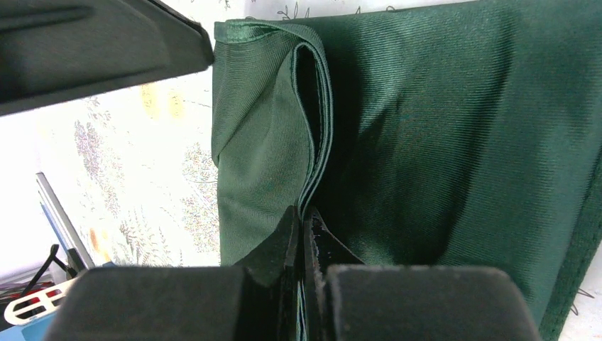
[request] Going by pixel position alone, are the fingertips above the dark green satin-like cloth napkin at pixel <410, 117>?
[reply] no
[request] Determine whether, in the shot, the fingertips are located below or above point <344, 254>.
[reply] above
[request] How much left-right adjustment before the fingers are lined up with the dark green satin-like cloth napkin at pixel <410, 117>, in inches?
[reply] right 1.5 in
